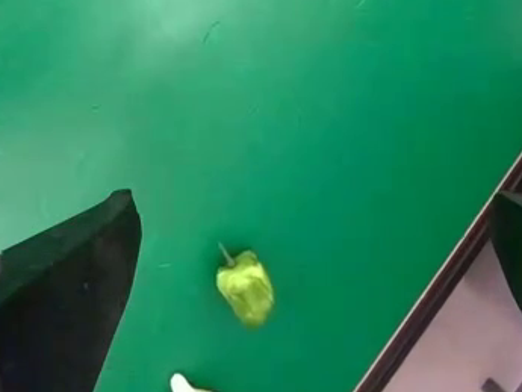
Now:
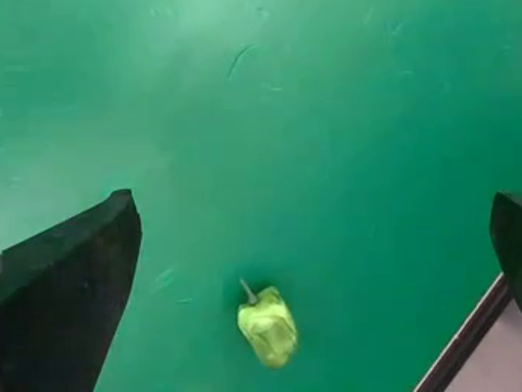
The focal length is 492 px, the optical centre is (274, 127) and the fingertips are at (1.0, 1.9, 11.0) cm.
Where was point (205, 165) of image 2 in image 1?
[180, 139]
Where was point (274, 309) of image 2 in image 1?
[251, 271]
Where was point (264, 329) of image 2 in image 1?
[241, 289]
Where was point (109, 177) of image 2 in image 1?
[88, 155]
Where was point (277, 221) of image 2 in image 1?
[252, 188]
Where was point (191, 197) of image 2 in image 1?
[168, 169]
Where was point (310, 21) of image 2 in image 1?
out of view
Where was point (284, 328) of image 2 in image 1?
[261, 288]
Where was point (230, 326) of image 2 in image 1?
[209, 286]
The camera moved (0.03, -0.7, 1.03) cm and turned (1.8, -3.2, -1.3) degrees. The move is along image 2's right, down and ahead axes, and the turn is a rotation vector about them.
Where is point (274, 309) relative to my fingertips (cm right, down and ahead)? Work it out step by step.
Same point in image 1: (251, 271)
Lens distortion: small
Without the rotation = (251, 271) rotated by (-1.8, 3.2, 1.3) degrees = (275, 287)
Parallax in y = 287 - 309 = -22 px
Pixels from centre = 287 - 127 = 160 px
Depth = (focal length * move down - pixels from centre * move ahead) / parallax = (492 * (-0.7) - 160 * 1.03) / (-22) = (-344.4 - 164.8) / (-22) = -509.2 / (-22) = 23.1 cm
Right of the camera = (x - centre x) * depth / focal length = (274 - 274) * 23.1 / 492 = 0.0 cm
Down from the camera = (y - centre y) * depth / focal length = (309 - 127) * 23.1 / 492 = 8.5 cm
From the fingertips = (right, down, depth) - fingertips = (0.0, 8.5, 23.1) - (1.0, 1.9, 11.0) = (-1.0, 6.6, 12.1) cm
Would closing now pinch that exact spot? no
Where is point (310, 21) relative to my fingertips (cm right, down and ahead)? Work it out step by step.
Same point in image 1: out of view, so can't triangulate
Depth ≈ 23.8 cm
Right of the camera = (x - centre x) * depth / focal length = (310 - 274) * 23.8 / 492 = 1.7 cm
Down from the camera = (y - centre y) * depth / focal length = (21 - 127) * 23.8 / 492 = -5.1 cm
From the fingertips = (right, down, depth) - fingertips = (1.7, -5.1, 23.8) - (1.0, 1.9, 11.0) = (0.7, -7.0, 12.8) cm
Would closing now pinch that exact spot? no
